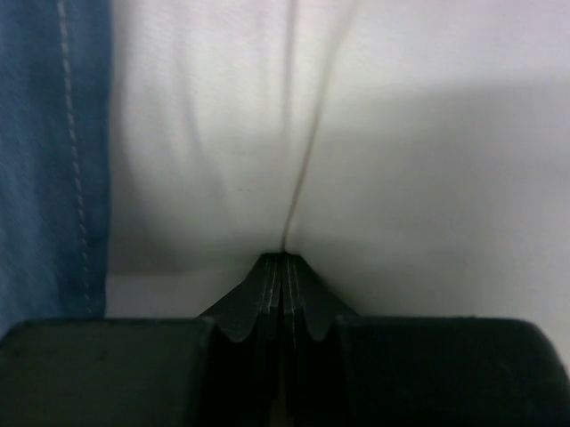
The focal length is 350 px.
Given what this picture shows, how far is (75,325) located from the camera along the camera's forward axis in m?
0.033

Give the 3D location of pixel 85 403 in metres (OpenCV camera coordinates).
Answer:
(-0.016, 0.016, 0.029)

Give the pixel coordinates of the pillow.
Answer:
(356, 133)

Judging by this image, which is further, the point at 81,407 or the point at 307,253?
the point at 307,253

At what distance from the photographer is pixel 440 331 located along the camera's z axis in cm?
3.2

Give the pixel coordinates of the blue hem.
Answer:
(53, 161)

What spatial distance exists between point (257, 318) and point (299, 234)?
0.237 ft

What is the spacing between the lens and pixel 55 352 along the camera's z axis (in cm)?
3.1

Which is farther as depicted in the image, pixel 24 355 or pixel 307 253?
pixel 307 253

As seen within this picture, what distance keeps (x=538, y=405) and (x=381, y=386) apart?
13mm

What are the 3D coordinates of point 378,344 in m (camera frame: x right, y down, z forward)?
(0.009, 0.012, 0.032)

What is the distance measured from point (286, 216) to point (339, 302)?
6.0 cm

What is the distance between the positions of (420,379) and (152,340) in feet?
0.079

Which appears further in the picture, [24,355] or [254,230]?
[254,230]

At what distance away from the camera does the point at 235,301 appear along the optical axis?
90mm

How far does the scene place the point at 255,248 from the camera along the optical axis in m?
0.151

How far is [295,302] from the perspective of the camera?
90 millimetres

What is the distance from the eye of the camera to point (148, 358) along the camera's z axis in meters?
0.031

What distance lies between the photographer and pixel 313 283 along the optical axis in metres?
0.103
